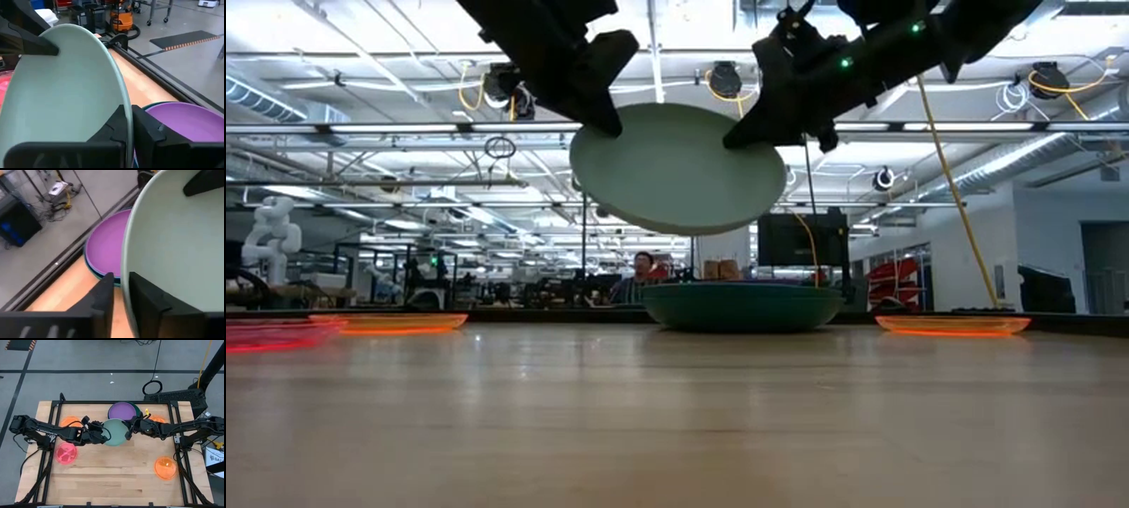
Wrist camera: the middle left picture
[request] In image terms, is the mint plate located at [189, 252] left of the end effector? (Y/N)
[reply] N
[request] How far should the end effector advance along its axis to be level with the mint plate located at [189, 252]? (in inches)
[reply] about 1.9 in
